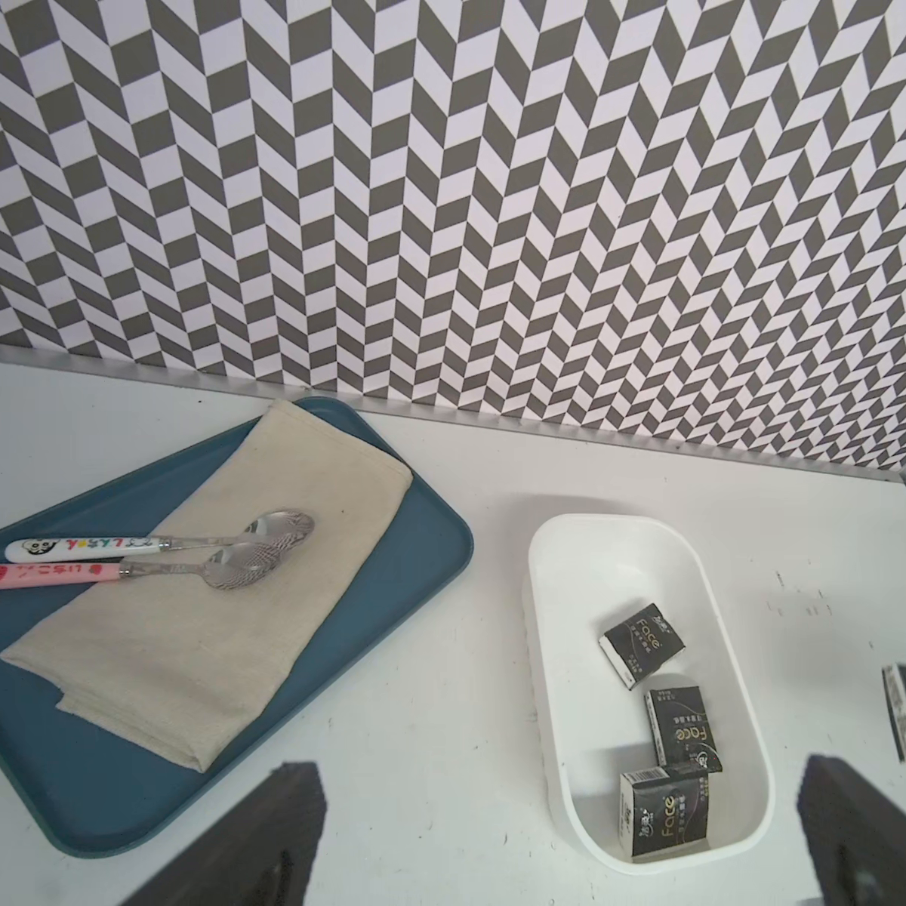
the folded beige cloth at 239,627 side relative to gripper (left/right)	left
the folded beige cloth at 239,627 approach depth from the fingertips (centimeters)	21.7
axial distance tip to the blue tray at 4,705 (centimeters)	15.3
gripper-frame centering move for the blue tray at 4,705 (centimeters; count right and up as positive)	-31.6, -17.2
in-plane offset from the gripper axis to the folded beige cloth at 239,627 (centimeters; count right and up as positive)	-20.2, -17.3
